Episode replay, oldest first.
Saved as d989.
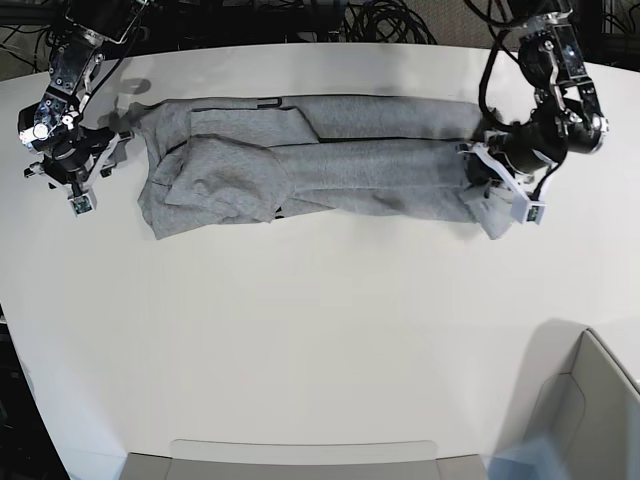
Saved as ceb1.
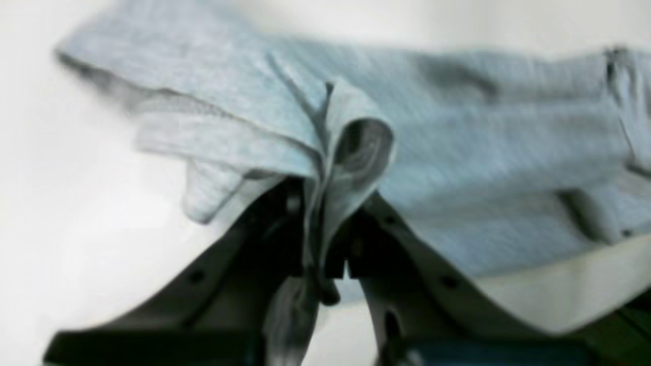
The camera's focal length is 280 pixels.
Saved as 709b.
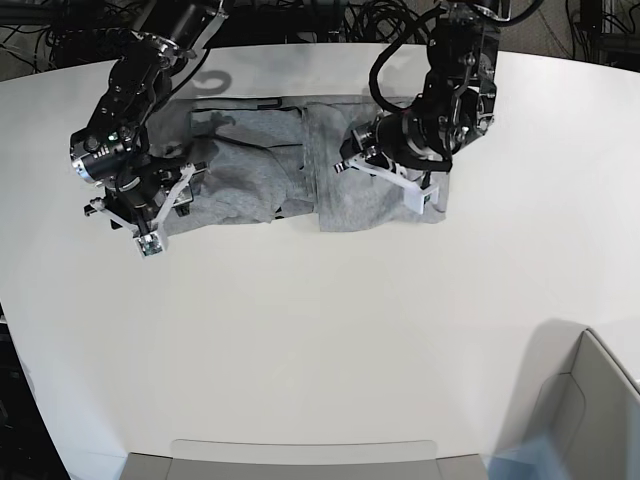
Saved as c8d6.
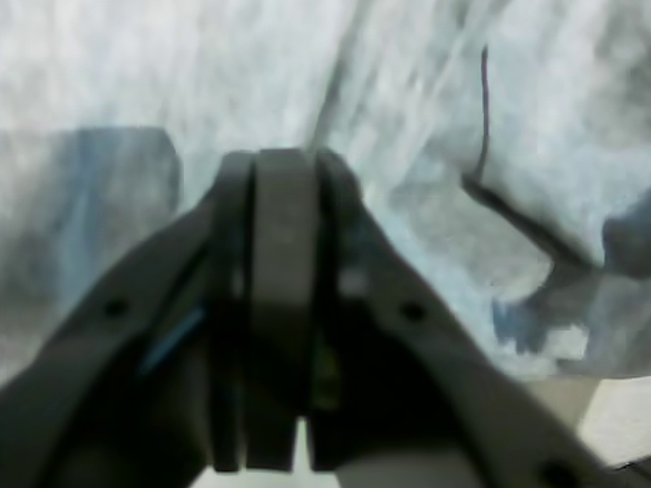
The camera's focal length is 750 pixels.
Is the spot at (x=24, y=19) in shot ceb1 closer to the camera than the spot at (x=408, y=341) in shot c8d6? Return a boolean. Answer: false
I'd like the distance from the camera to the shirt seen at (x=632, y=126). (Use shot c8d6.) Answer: 223 mm
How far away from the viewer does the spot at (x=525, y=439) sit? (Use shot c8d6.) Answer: 71 mm
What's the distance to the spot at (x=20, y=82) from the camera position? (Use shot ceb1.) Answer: 156 mm
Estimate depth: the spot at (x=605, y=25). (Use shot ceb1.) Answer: 262 mm
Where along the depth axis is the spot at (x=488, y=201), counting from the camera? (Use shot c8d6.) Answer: 213 mm
